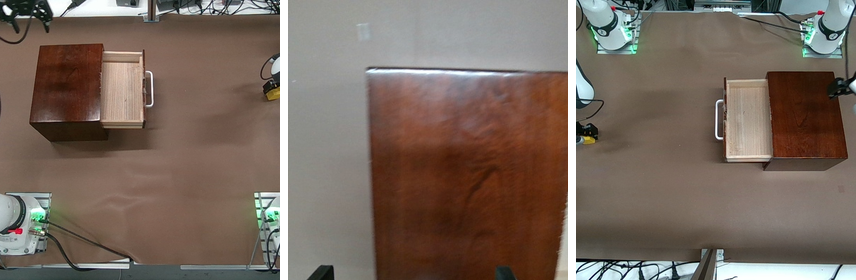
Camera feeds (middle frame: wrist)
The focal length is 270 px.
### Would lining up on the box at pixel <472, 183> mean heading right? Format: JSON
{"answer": true}

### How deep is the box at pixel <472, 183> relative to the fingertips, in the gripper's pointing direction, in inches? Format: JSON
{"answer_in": 7.4}

